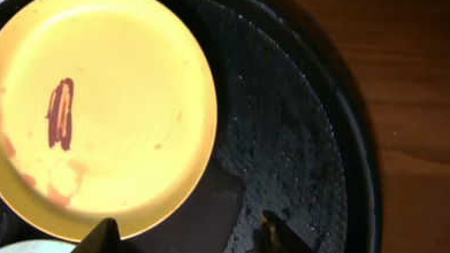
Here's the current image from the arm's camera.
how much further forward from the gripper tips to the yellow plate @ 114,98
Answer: 18.4 cm
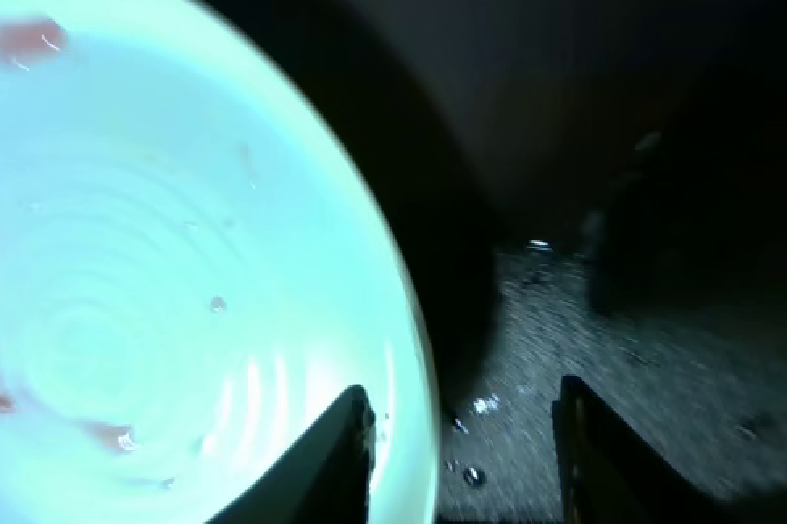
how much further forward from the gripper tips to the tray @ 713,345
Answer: 1.3 cm
